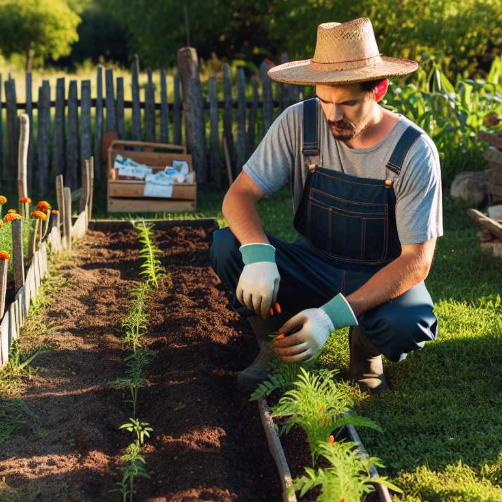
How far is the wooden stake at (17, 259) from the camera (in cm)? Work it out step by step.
Endpoints: (16, 218), (19, 289)
Physical span ≈ 36.3 cm
Span in the image = √((19 − 16)² + (289 − 218)²) = 71 px
Focal length ≈ 780 px
Depth = focal length × physical span ÷ span in the image = 780 × 36.3 ÷ 71 = 398.8 cm
